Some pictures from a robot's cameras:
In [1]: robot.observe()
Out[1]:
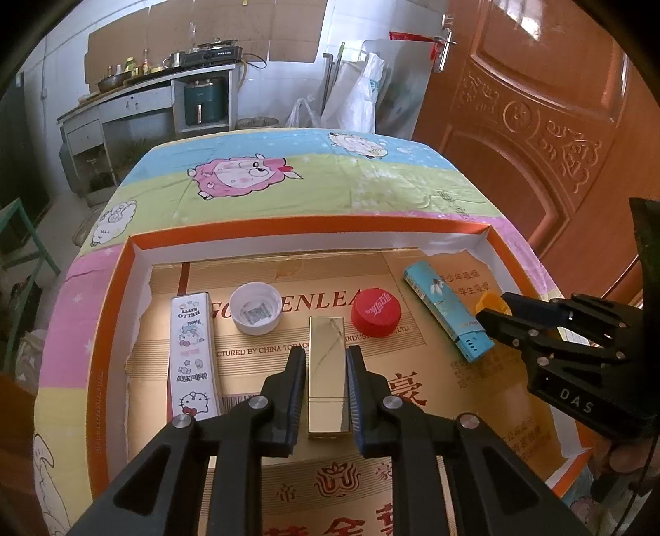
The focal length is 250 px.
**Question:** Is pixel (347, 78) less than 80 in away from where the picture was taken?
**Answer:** yes

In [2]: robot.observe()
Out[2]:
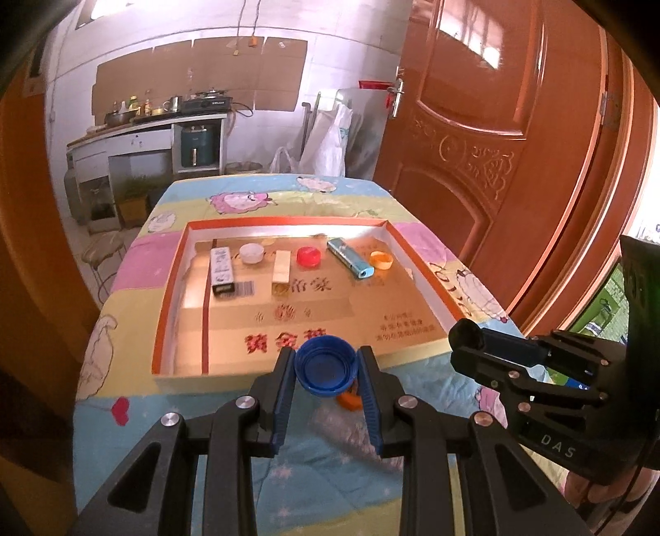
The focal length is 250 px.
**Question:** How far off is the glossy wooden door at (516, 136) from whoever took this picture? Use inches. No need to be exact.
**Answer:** 16 in

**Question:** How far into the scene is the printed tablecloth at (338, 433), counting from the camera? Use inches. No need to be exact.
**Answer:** 7 in

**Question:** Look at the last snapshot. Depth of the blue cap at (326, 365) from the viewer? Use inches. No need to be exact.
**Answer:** 5 in

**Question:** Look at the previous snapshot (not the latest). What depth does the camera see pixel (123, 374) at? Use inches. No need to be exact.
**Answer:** 4 in

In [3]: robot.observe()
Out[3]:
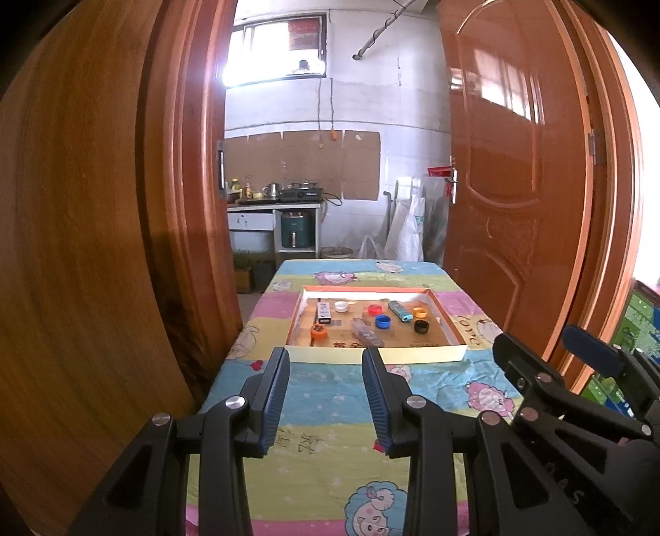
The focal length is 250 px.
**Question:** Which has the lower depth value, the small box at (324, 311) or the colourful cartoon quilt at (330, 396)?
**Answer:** the colourful cartoon quilt

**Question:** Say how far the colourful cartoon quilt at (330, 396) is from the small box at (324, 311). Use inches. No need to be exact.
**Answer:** 8 in

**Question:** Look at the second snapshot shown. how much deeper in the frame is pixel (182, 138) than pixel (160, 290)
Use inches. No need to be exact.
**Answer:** 39 in

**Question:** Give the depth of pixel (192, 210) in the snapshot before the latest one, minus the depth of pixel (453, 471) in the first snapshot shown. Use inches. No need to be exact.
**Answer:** 13 in

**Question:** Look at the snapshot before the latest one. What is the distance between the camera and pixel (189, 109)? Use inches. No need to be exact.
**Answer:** 41 in

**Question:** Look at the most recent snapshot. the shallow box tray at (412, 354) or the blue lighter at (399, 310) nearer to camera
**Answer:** the shallow box tray

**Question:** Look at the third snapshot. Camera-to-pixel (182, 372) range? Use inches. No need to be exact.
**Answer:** 11 in

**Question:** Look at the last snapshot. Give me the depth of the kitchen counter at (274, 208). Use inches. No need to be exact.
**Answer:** 69 in

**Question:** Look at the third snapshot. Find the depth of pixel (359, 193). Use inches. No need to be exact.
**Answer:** 87 in

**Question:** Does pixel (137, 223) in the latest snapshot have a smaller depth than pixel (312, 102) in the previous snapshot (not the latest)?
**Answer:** yes

